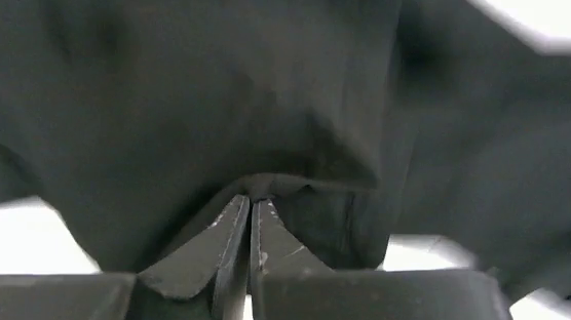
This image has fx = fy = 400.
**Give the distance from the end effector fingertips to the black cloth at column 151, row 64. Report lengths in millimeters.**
Roughly 127mm

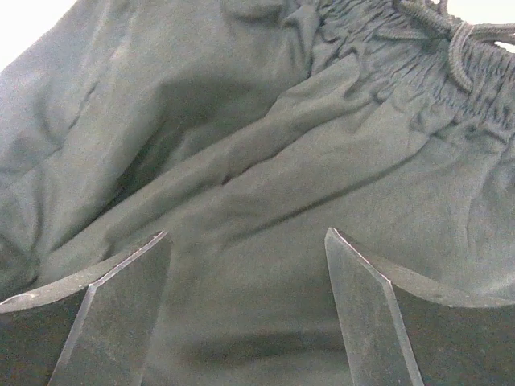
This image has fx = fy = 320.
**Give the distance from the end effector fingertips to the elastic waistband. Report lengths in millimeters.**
Roughly 144mm

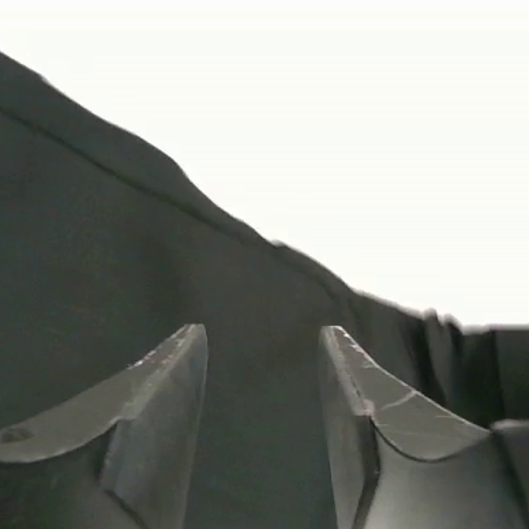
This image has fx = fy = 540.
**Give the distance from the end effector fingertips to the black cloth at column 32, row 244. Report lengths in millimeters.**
Roughly 183mm

